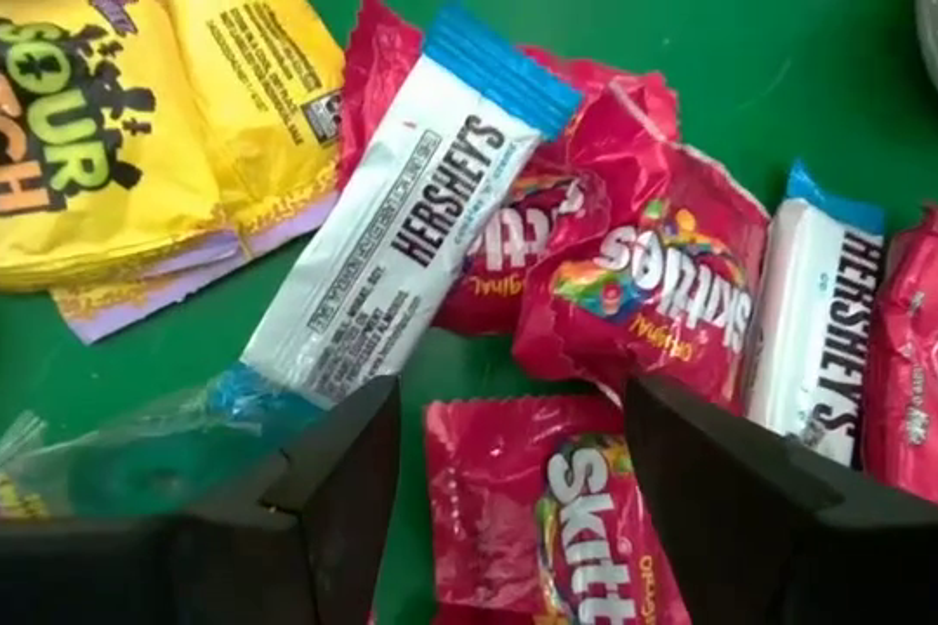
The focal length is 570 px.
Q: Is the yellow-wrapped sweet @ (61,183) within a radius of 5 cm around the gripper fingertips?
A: no
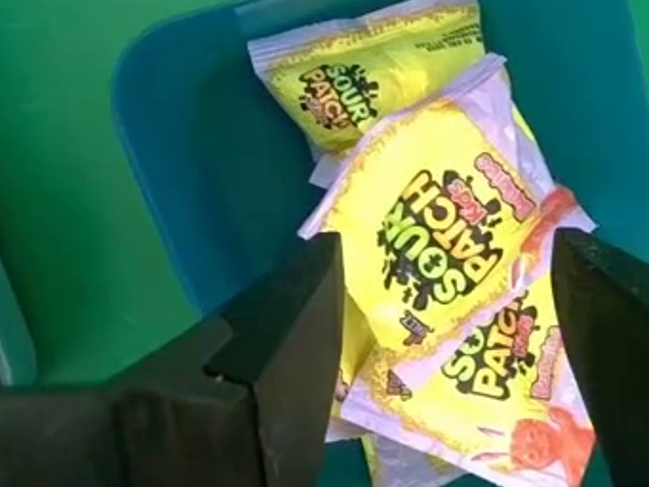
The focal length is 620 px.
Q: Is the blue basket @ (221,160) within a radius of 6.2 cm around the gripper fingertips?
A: no
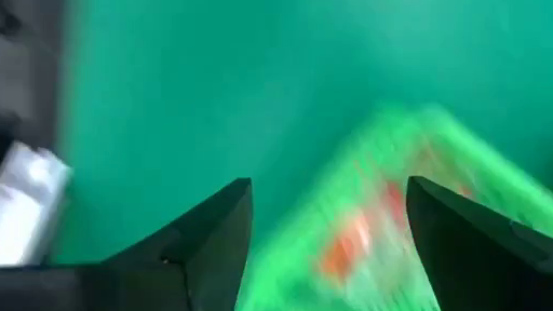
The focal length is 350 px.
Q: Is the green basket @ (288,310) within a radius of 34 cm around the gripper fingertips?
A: yes
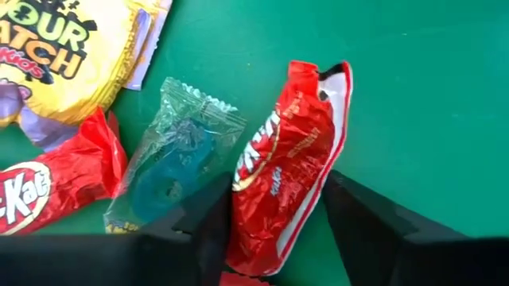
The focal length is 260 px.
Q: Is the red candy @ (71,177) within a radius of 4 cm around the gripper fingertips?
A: no
